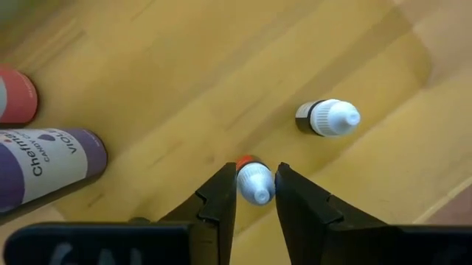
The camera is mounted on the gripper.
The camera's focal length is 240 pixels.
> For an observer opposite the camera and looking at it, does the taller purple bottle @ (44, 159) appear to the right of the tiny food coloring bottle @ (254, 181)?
yes
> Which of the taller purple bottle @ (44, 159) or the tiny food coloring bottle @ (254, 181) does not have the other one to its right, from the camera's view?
the tiny food coloring bottle
